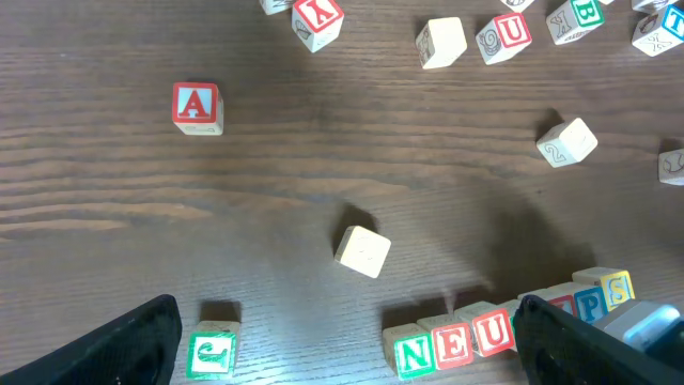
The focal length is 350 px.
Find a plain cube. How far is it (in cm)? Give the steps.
Pixel: (440, 41)
Opposite edges: (418, 48), (464, 37)
Span in pixels = √((464 − 418)² + (48 − 37)²) = 47 px
Actual span ≈ 3.9 cm
Distance = focal length × actual span / span in pixels = 350 × 3.9 / 47 = 29.0 cm
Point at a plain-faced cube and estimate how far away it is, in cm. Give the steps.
Pixel: (569, 142)
Opposite edges: (555, 127), (580, 160)
Span in pixels = √((580 − 555)² + (160 − 127)²) = 41 px
Actual span ≈ 3.6 cm
Distance = focal length × actual span / span in pixels = 350 × 3.6 / 41 = 30.7 cm
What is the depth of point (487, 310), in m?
0.276
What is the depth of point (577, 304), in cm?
27.7
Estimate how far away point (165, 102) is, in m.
0.272
